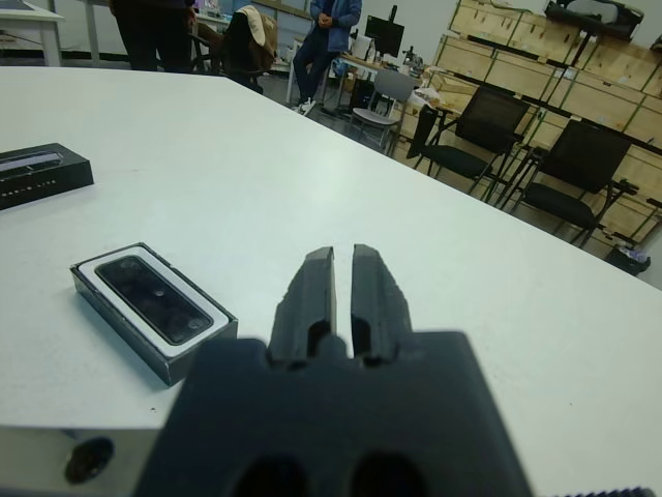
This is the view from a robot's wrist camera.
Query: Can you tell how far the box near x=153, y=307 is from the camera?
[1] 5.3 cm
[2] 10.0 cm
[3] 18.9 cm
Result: [3] 18.9 cm
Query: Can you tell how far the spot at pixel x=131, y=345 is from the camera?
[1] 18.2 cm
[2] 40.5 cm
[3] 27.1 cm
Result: [1] 18.2 cm
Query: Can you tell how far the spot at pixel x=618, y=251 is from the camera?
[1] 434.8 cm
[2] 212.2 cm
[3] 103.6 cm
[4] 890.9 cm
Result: [2] 212.2 cm
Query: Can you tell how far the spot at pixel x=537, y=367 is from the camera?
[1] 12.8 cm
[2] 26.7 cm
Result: [2] 26.7 cm
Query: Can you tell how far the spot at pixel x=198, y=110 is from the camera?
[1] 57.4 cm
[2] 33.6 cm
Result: [1] 57.4 cm
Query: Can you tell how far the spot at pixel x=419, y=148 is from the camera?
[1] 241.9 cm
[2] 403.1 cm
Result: [1] 241.9 cm
